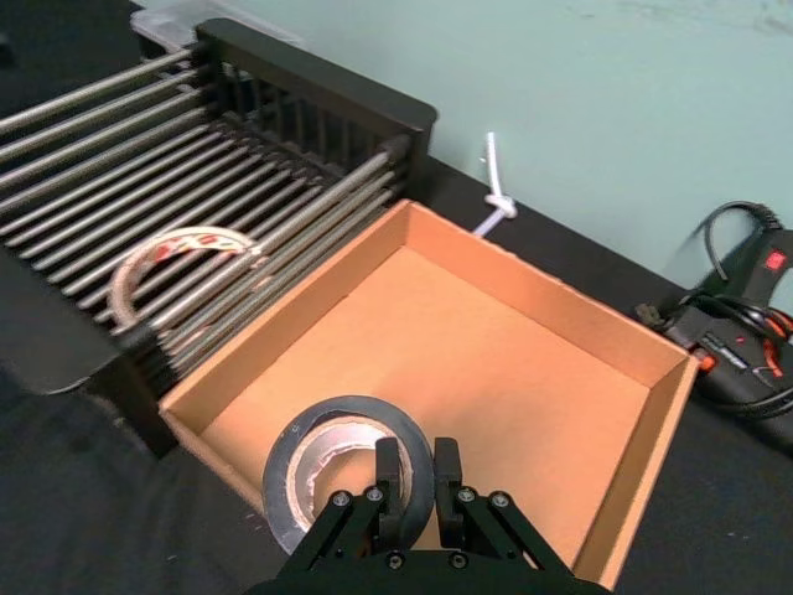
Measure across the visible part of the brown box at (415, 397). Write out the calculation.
Actual size ≈ 20.2 cm
Edge pixels: (261, 316), (640, 516)
Apparent size = sqrt((640 - 261)^2 + (516 - 316)^2) = 429 px
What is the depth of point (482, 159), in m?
0.408
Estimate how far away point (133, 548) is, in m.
0.220
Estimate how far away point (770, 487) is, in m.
0.261
